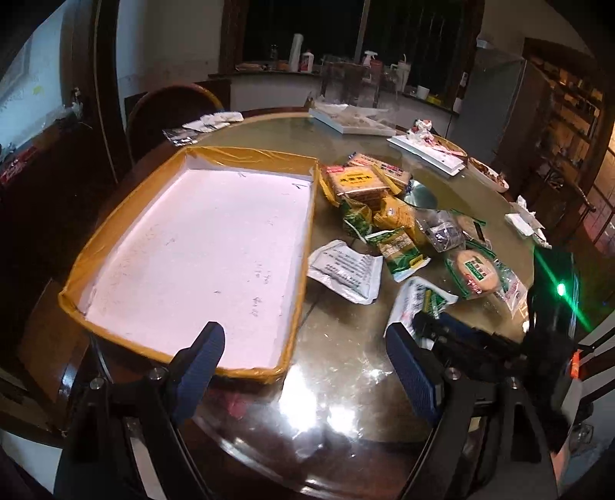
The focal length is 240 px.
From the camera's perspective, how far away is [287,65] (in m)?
1.154

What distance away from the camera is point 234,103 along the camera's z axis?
49.83 inches

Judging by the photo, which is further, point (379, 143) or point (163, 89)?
point (163, 89)

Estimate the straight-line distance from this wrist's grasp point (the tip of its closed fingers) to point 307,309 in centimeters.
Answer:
11.2

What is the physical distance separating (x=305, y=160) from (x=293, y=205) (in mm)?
83

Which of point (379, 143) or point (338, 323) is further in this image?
point (379, 143)

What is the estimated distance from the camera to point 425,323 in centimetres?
18.4

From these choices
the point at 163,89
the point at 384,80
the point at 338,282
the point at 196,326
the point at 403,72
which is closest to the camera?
the point at 196,326

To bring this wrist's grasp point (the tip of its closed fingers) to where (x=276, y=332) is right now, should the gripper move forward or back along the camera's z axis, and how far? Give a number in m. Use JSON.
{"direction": "forward", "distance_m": 0.052}

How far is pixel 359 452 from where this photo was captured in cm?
14.8

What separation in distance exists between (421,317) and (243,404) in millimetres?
172

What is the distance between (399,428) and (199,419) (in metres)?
0.176

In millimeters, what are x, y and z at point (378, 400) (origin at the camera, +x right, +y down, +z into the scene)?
(67, 128, 183)

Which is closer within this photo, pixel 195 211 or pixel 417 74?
pixel 195 211

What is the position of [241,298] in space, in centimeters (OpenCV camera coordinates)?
(-5.5, 3.3, 19.9)

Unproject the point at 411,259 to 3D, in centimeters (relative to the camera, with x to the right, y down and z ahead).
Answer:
(11.7, -0.1, 24.1)

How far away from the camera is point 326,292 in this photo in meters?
0.259

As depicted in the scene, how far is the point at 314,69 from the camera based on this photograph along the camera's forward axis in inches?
46.60

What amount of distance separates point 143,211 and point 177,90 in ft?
4.729

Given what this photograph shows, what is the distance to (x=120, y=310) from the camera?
0.165 m

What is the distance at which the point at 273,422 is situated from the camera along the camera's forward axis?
0.162 meters

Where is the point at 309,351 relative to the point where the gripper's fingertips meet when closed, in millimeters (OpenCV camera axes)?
(5, 50, 80)

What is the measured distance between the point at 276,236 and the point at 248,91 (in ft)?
4.870

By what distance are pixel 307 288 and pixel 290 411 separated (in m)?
0.132

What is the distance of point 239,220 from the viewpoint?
10.49 inches

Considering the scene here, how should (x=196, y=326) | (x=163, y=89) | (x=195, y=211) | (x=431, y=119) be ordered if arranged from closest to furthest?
1. (x=196, y=326)
2. (x=195, y=211)
3. (x=163, y=89)
4. (x=431, y=119)

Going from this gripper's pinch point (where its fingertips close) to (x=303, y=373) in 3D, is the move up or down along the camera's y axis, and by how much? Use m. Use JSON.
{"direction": "down", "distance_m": 0.066}
